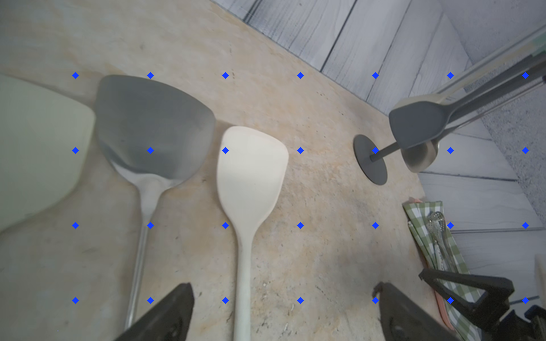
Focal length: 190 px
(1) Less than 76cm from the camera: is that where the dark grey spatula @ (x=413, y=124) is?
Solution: yes
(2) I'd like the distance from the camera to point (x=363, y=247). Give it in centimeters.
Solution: 35.8
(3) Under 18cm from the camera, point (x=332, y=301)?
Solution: no
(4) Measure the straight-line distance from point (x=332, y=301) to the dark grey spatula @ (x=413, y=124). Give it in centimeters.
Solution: 34.1
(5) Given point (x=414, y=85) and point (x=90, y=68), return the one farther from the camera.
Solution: point (x=414, y=85)
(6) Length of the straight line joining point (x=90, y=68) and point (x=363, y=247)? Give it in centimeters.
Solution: 44.7
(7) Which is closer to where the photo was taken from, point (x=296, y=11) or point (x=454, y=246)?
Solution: point (x=296, y=11)
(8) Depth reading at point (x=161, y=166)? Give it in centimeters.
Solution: 19.6
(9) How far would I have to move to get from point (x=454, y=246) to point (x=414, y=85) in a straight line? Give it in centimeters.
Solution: 49.6
